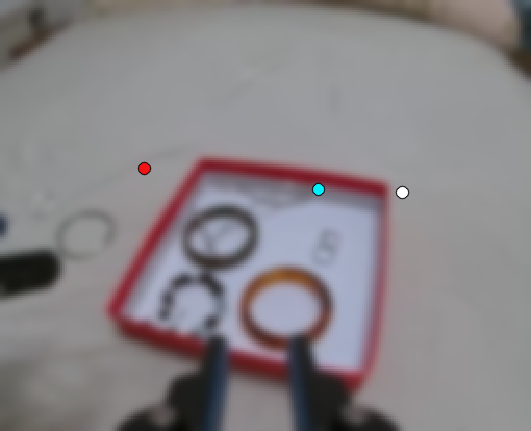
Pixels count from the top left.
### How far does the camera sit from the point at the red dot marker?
0.448 m

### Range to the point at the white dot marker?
0.407 m

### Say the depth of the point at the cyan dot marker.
0.380 m

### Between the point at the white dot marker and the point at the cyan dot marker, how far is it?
0.109 m

